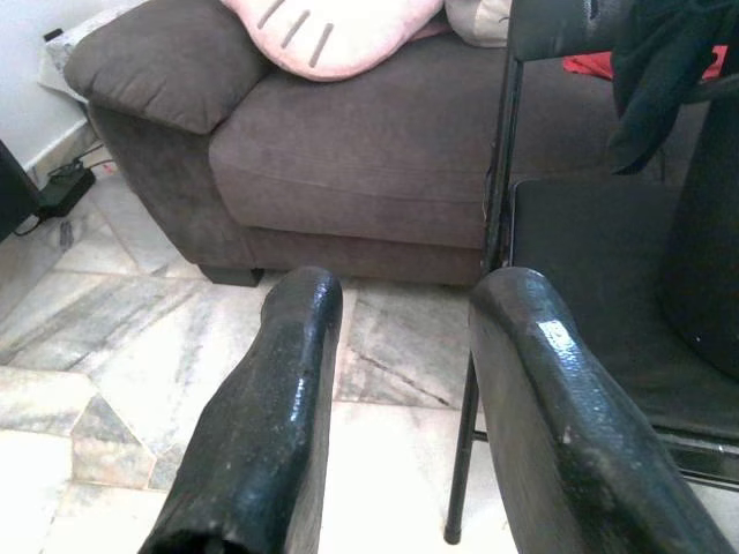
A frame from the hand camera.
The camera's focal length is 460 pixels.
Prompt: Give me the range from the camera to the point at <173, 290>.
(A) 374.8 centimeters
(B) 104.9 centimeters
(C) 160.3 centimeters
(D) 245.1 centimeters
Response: B

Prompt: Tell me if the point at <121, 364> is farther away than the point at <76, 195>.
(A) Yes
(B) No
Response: B

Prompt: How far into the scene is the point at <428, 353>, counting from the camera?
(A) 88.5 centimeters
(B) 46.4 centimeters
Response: A

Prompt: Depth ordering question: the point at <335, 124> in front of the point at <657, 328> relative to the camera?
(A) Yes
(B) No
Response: B

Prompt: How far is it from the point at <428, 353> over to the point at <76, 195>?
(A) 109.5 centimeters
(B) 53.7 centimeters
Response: A

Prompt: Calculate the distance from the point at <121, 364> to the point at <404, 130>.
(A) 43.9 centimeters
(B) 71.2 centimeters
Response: B

